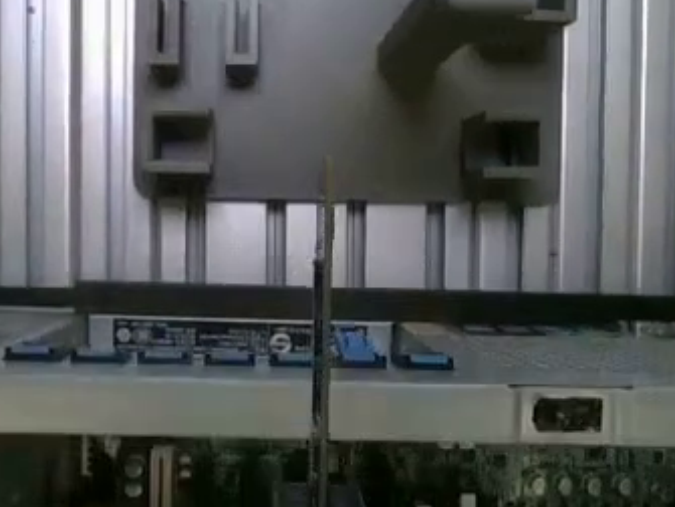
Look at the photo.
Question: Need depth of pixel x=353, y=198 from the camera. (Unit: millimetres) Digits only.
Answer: 390

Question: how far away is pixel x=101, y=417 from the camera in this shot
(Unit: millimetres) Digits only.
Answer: 215

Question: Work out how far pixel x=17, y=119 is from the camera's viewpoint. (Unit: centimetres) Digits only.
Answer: 37.3

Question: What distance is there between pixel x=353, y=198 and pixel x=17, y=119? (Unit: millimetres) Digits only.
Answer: 168

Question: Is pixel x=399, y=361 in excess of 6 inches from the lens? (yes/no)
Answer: yes

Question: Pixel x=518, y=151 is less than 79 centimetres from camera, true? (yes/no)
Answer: yes

